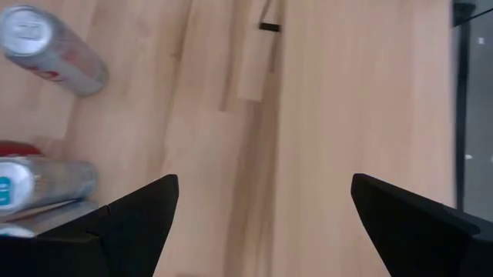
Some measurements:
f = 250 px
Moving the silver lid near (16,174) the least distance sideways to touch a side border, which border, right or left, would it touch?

left

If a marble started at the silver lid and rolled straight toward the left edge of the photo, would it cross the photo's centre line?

no

